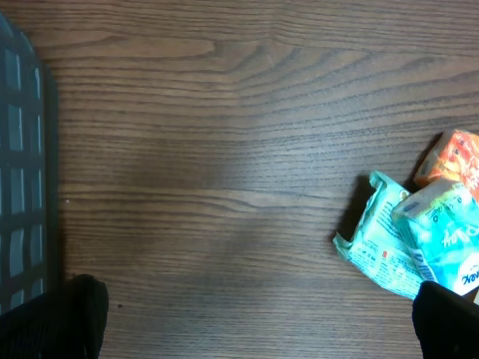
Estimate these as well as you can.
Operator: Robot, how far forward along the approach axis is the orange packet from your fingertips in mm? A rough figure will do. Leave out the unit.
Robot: 162
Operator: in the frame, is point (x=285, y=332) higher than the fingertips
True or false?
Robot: false
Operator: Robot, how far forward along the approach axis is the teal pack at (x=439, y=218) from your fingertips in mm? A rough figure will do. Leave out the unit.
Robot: 115
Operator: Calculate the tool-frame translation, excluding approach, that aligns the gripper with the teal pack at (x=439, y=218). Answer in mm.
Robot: right 124 / down 48
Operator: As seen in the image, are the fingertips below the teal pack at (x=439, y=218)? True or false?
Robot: true
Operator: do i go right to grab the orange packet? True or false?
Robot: true
